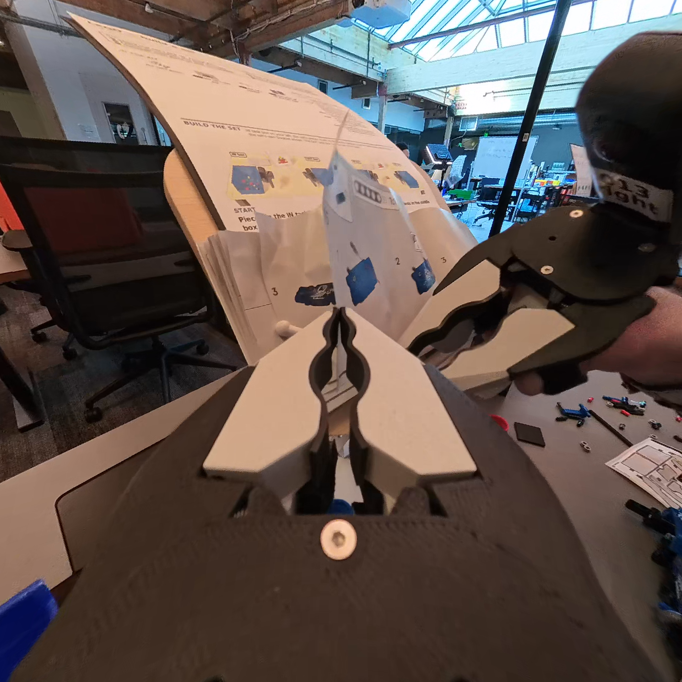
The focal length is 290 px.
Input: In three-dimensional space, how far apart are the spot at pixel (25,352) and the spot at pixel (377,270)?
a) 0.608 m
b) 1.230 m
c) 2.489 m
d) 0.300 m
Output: c
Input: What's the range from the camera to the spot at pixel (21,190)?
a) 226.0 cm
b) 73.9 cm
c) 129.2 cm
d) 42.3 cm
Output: b
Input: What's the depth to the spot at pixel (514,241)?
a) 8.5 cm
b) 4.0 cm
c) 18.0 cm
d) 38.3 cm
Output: c
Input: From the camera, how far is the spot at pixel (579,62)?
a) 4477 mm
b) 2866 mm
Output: a
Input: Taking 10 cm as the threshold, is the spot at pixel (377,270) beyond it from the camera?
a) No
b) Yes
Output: b
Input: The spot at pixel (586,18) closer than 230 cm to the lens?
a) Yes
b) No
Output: b
